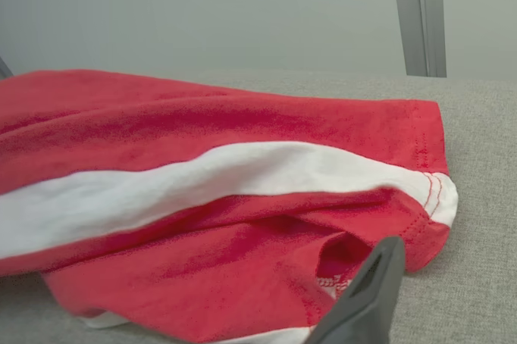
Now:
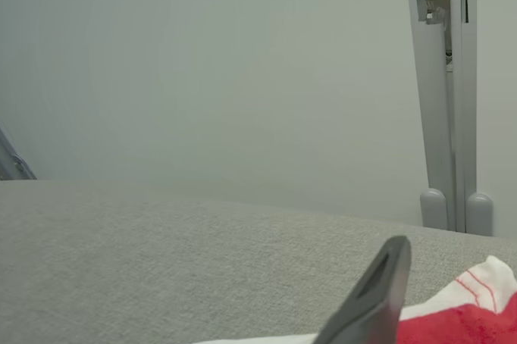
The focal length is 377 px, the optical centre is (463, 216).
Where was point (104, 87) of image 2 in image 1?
[110, 0]
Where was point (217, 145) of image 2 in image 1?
[221, 50]
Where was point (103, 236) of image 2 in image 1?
[186, 77]
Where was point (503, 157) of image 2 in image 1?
[469, 43]
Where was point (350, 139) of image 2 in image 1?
[341, 34]
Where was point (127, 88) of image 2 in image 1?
out of view
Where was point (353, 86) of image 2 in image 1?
out of view
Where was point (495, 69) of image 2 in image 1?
out of view
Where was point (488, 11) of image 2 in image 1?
out of view
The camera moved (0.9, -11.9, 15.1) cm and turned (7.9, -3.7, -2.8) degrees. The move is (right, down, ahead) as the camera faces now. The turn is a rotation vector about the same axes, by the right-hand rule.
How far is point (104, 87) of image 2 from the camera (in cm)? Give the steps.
Same point in image 1: (110, 0)
Lens distortion: too large to triangulate
Estimated depth: about 61.0 cm
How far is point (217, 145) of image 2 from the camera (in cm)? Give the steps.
Same point in image 1: (221, 50)
Lens distortion: too large to triangulate
Estimated depth: about 61.7 cm
